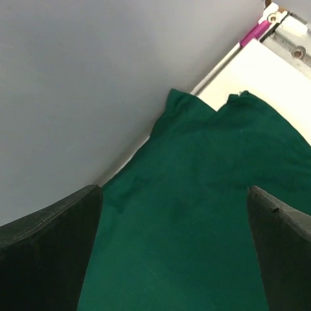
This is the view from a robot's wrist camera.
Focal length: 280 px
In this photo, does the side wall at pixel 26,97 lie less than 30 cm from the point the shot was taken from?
yes

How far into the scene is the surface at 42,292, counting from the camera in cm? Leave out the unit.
9.2

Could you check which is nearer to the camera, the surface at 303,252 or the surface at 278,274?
surface at 303,252

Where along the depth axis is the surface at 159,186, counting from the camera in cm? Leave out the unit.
27.2

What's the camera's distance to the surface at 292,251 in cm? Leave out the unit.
8.3

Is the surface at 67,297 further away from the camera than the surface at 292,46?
no

